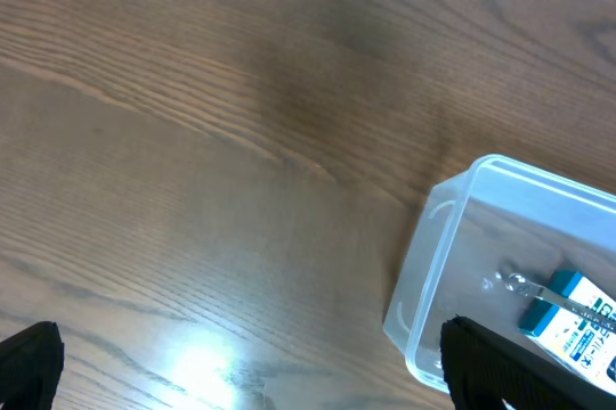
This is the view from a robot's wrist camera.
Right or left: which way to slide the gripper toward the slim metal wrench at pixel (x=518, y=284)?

Right

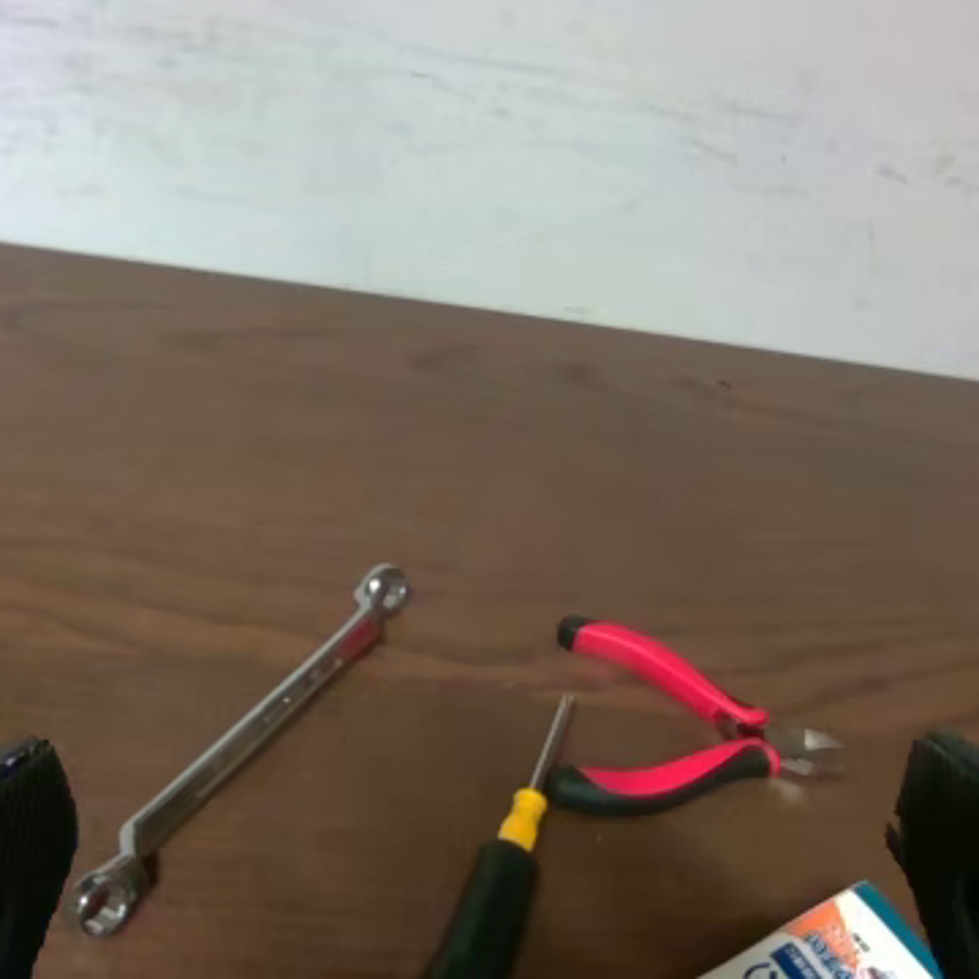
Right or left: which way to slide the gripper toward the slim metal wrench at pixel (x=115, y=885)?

Left

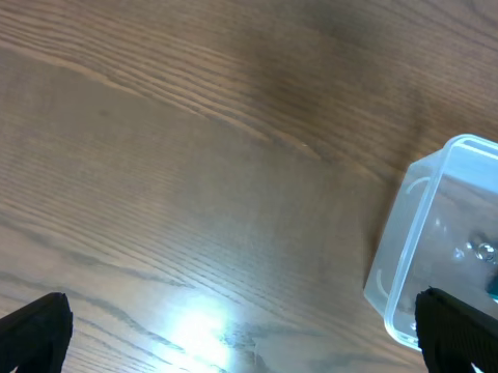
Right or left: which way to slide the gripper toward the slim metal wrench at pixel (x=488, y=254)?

Right

